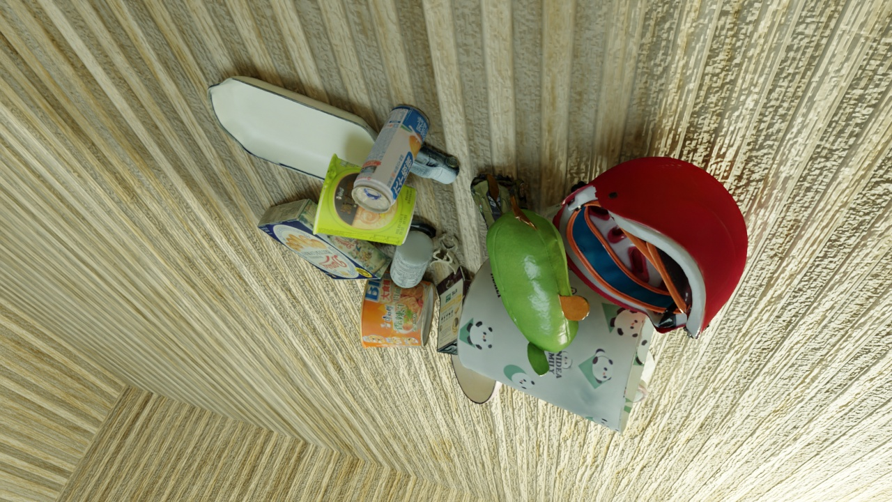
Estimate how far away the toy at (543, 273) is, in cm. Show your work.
Endpoints: (510, 194), (571, 342)
Physical size ≈ 19.6 cm
Size in pixels = √((571 - 510)² + (342 - 194)²) = 160 px
Focal length ≈ 640 px
Depth = focal length × physical size / size in pixels = 640 × 19.6 / 160 = 78.4 cm
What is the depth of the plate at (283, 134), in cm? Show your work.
Endpoints: (208, 93), (369, 151)
Physical size ≈ 23.6 cm
Size in pixels = √((369 - 208)² + (151 - 93)²) = 171 px
Depth = focal length × physical size / size in pixels = 640 × 23.6 / 171 = 88.3 cm
